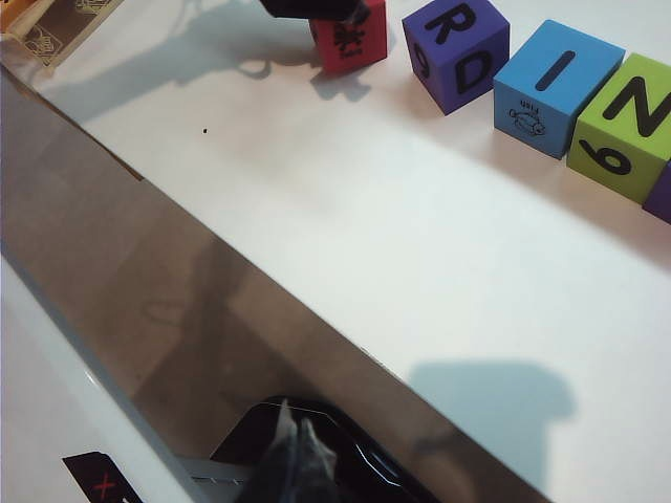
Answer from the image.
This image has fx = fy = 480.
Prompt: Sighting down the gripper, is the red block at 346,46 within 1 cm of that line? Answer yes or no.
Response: no

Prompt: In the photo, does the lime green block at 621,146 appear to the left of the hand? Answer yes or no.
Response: no

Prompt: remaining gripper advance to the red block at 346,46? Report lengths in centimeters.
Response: 32.3 cm

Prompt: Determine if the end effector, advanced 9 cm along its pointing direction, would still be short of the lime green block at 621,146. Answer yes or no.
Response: yes

